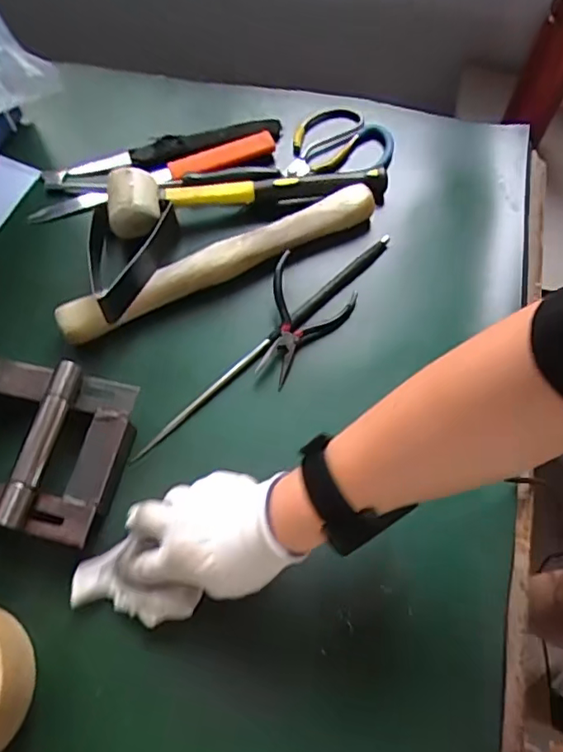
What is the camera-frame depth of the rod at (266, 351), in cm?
52.3
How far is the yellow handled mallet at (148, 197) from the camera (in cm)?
56.6
